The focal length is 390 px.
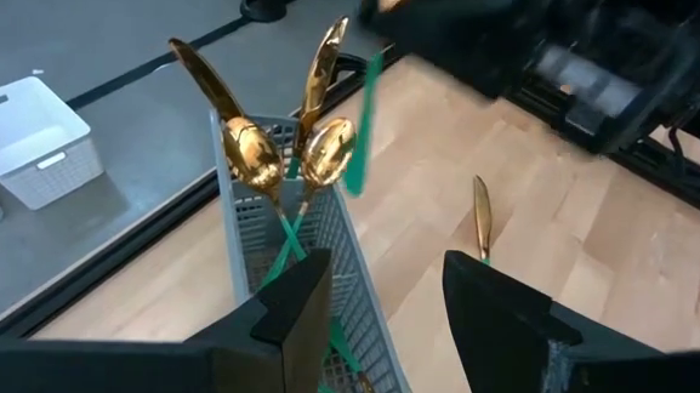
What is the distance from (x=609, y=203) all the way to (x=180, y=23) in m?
2.169

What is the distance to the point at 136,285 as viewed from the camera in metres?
0.386

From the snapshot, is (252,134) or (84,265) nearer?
(252,134)

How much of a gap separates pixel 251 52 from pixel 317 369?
2131mm

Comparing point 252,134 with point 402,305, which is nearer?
point 252,134

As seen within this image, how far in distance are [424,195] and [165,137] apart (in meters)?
1.400

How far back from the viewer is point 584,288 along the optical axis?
0.474 meters

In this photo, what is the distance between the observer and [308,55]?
2.071 metres

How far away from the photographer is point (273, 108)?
1798mm

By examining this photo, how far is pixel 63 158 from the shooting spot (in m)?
1.251

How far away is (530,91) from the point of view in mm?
671

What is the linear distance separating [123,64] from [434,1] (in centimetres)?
204.5

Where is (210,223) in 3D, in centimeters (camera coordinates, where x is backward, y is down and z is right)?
(-44.0, 3.1, -15.8)

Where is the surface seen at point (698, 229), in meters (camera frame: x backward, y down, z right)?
(-0.564, 0.048, 0.494)

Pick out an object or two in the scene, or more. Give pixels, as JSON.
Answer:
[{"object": "green handle", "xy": [365, 123]}]

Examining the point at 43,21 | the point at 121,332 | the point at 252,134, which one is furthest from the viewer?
the point at 43,21

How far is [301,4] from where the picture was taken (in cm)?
234.0

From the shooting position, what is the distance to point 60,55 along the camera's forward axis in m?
1.781
